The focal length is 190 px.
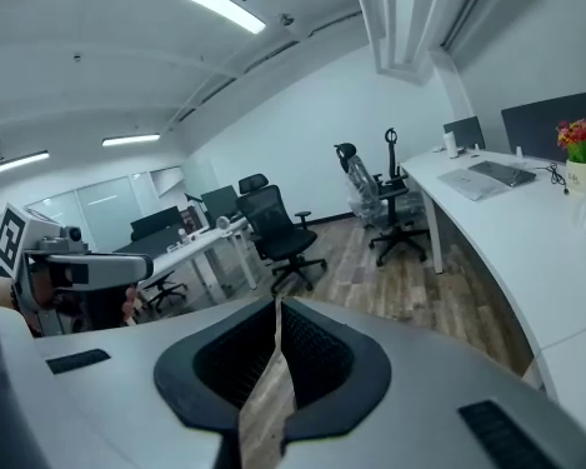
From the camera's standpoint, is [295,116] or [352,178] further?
[295,116]

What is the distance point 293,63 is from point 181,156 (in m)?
3.662

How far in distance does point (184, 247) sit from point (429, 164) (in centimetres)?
237.6

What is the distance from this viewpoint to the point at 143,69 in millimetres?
1768

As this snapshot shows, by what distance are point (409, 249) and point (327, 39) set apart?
3.279m

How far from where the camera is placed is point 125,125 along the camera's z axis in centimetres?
283.9

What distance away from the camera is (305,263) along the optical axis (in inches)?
80.38

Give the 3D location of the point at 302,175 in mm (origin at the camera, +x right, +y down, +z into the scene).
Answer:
(187, -1036, 3251)

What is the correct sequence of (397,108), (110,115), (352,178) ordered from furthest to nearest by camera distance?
(110,115), (397,108), (352,178)

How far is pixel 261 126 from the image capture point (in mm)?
3171

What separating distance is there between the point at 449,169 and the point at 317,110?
2.410 meters

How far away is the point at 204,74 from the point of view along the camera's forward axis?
261.6 centimetres

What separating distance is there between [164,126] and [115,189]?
6.558ft

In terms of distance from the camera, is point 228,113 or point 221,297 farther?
point 228,113

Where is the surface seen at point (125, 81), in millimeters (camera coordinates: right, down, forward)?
(-2753, -2425, 1805)

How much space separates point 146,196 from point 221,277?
296.6 centimetres

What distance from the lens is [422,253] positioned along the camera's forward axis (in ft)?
4.902

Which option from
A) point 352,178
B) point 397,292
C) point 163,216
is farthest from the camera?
point 163,216

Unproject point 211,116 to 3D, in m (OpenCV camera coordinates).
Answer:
(-1.840, -2.646, 3.557)

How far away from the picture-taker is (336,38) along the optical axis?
6.635 ft

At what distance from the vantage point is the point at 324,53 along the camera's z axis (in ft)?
7.227

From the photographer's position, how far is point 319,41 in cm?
214.2

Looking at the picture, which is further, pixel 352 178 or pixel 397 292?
pixel 352 178
